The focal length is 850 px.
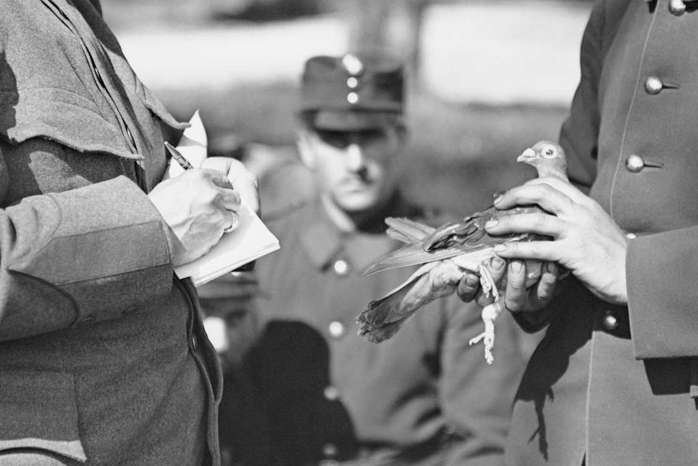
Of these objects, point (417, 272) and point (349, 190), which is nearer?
point (417, 272)

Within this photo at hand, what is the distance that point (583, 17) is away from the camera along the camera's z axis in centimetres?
539

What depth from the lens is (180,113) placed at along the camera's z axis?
5.40 m

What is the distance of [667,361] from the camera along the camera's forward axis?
166 cm

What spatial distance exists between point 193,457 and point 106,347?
33cm

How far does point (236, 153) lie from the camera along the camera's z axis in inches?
174

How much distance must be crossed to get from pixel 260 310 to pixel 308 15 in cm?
293

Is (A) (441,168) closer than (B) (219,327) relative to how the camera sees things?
No

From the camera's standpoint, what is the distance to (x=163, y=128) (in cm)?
190

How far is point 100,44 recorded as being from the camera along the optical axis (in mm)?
1699

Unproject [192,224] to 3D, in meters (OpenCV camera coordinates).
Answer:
(-0.28, -0.01, 1.50)

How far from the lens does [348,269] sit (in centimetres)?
334

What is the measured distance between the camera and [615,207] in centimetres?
175

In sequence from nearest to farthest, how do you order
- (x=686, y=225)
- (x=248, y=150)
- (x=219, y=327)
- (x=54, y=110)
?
1. (x=54, y=110)
2. (x=686, y=225)
3. (x=219, y=327)
4. (x=248, y=150)

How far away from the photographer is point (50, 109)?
4.61 feet

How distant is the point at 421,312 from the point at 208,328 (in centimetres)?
82

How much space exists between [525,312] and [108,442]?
0.92 metres

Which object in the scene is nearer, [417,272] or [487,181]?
[417,272]

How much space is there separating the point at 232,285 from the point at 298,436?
0.63 meters

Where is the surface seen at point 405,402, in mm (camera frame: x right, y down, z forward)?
(207, 621, 3109)

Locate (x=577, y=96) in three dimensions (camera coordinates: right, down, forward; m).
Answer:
(0.55, -0.33, 2.04)

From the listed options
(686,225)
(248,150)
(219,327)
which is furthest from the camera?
(248,150)

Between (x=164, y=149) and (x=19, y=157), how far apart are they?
410 millimetres
